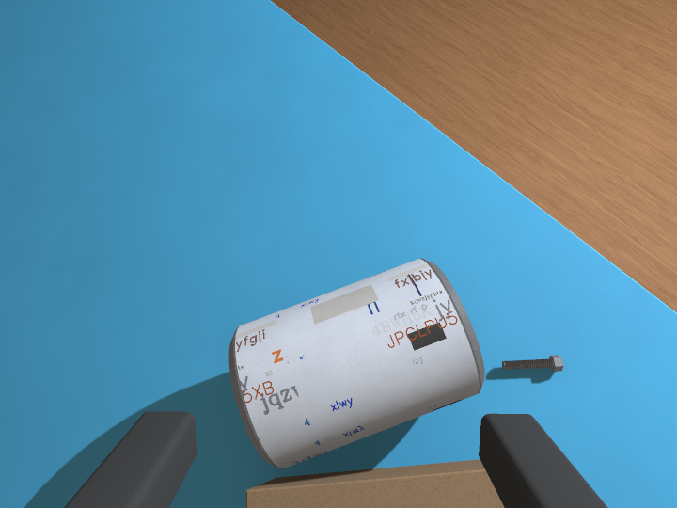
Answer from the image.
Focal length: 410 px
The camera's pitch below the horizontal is 66°.
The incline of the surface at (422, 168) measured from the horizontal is 0°.
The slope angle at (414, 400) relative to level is 55°.
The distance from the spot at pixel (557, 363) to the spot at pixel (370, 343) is 12 cm.
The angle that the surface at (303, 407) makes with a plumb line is 61°.
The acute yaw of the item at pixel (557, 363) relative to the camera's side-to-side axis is 2°.
